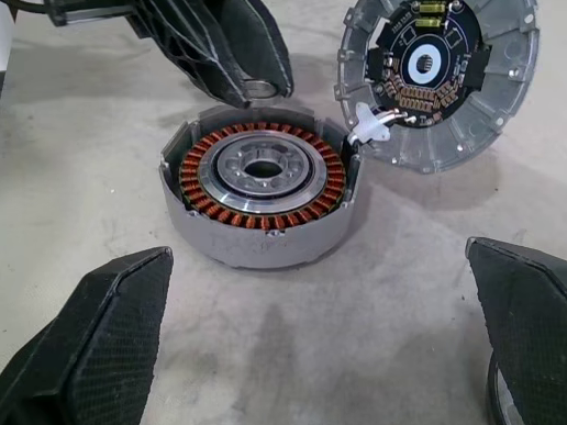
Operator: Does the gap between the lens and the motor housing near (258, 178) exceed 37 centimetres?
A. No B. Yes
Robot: A.
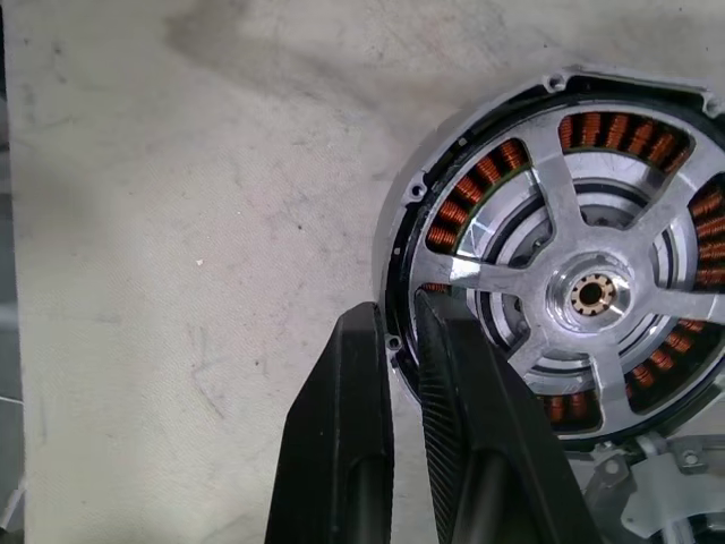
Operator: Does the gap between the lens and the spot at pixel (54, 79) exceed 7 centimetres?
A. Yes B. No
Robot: A.
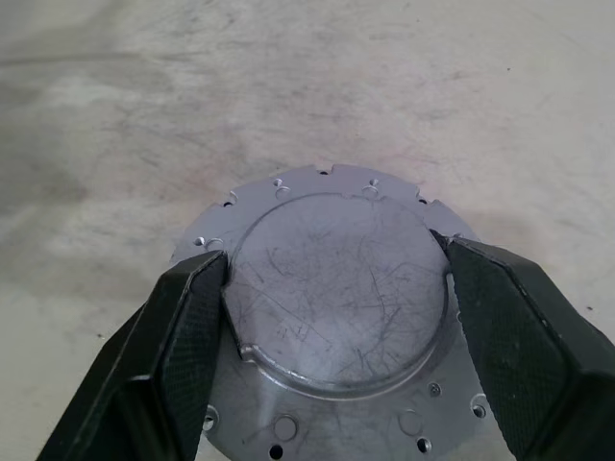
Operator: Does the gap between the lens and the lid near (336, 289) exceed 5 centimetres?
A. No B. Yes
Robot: B.
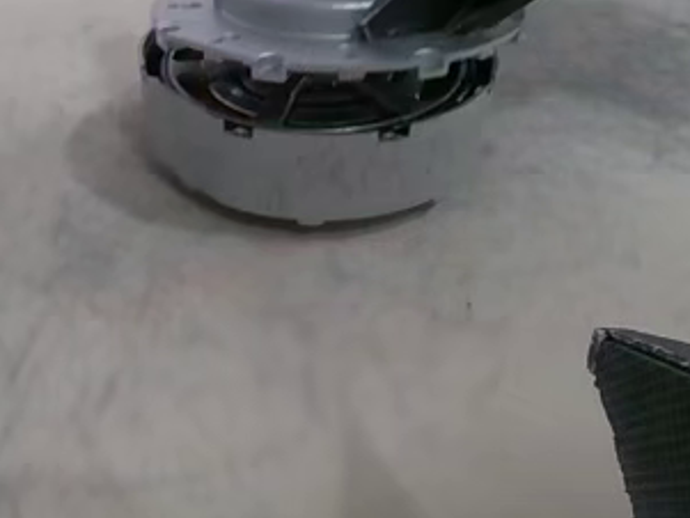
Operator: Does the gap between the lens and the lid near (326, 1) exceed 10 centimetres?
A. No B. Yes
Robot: B.
